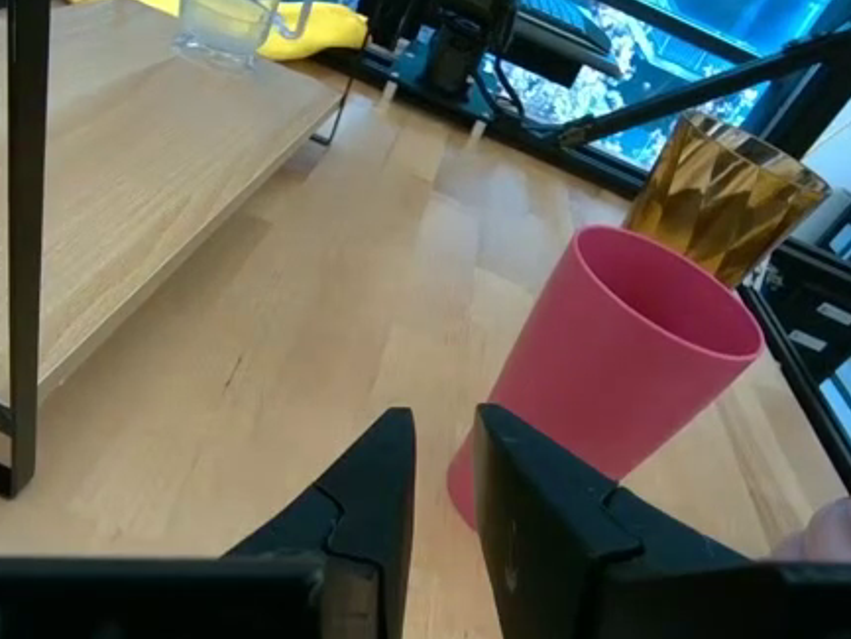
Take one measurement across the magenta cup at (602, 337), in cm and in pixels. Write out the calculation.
Physical size: about 6.7 cm
Edge pixels: (541, 297), (705, 406)
Size in the image = sqrt((705 - 541)^2 + (406 - 297)^2) = 197 px
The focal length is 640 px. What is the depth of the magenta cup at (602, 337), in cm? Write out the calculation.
Distance from the camera = focal length * physical size / size in the image = 640 * 6.7 / 197 = 21.8 cm
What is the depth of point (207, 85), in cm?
44.0
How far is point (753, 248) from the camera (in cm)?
36.2
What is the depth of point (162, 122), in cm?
37.3
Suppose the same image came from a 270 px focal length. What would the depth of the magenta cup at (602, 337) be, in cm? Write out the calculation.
Distance from the camera = focal length * physical size / size in the image = 270 * 6.7 / 197 = 9.2 cm
